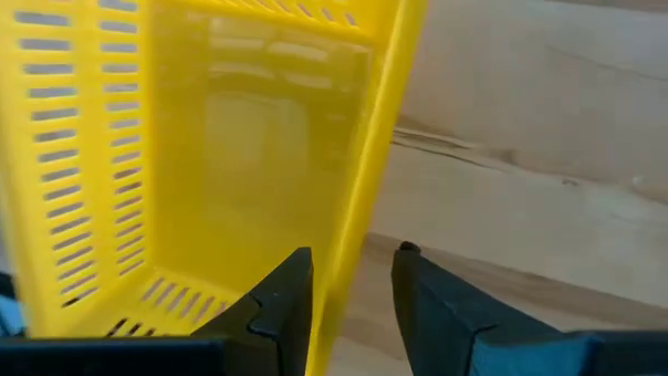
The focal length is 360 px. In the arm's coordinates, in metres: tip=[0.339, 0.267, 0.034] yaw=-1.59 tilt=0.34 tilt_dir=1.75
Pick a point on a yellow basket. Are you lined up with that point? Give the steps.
Yellow basket: at (187, 116)
Spot straight below the gripper: (379, 207)
Gap right in the picture ≈ -0.082 m
Gap up in the picture ≈ 0.032 m
Picture right, in the arm's axes = (cos(yaw), sin(yaw)) = (cos(-1.59), sin(-1.59)) = (-0.019, -1.000)
Picture up, in the arm's axes = (-sin(yaw), cos(yaw)) = (1.000, -0.019)
Move = gap right * picture right + gap up * picture up = -0.082 * (-0.019, -1.000) + 0.032 * (1.000, -0.019) = (0.034, 0.081) m
Target = tip + move = (0.339, 0.267) + (0.034, 0.081) = (0.373, 0.348) m
Length of the move = sqrt(0.034^2 + 0.081^2) = 0.088 m
Lined up (within 0.02 m)? 0.088 >= 0.02, so no
